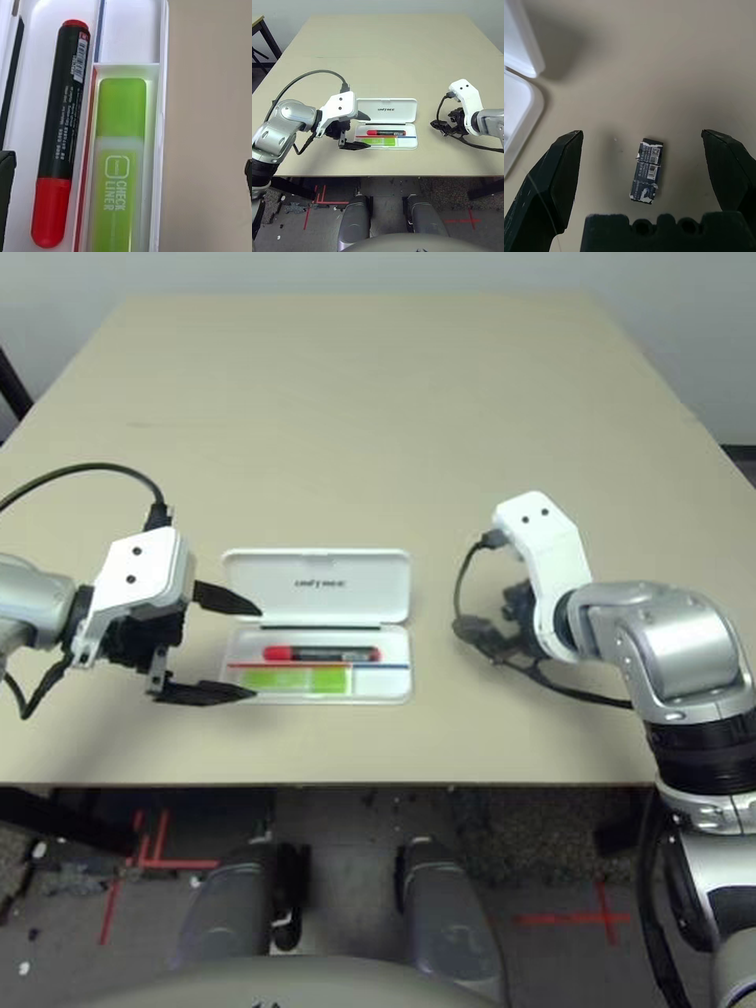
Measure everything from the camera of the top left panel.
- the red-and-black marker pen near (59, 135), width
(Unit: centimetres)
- The red-and-black marker pen near (59, 135) has a width of 1.6 cm.
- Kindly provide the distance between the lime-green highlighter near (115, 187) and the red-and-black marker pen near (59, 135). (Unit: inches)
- Between the lime-green highlighter near (115, 187) and the red-and-black marker pen near (59, 135), the distance is 1.5 in.
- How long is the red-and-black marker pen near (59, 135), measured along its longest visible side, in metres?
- Lengthwise, the red-and-black marker pen near (59, 135) comes in at around 0.125 m.
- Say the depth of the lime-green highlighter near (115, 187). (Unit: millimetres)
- In camera coordinates, the lime-green highlighter near (115, 187) has a depth of 199 mm.
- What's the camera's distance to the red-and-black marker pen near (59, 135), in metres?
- The estimated depth of the red-and-black marker pen near (59, 135) from the camera is 0.209 m.
